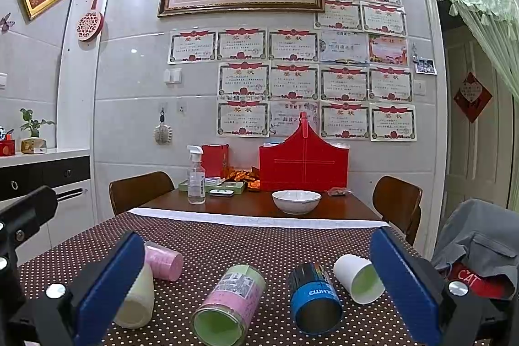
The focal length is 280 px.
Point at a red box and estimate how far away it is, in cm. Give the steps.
Location: (304, 163)
Edge pixels: (258, 151), (348, 154)
Size in the image = √((348 - 258)² + (154 - 151)²) = 90 px
Actual size ≈ 41.5 cm
Depth = focal length × actual size / size in the image = 280 × 41.5 / 90 = 129.1 cm
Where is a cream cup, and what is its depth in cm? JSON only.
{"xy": [135, 300], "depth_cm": 30.2}
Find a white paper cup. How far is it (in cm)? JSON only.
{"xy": [359, 278], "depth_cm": 39.5}
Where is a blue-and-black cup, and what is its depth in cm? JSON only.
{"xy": [315, 300], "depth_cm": 32.2}
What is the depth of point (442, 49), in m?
1.342
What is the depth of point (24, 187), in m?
1.007
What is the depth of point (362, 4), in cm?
137.9
